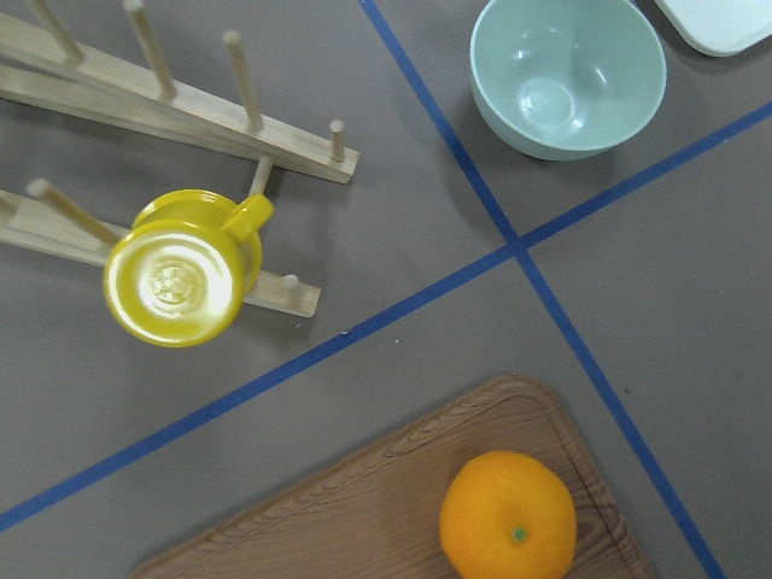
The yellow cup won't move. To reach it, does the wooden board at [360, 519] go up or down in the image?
Up.

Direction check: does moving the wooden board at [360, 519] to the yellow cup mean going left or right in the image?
Left.

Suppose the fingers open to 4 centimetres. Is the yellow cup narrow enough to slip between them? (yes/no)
No.

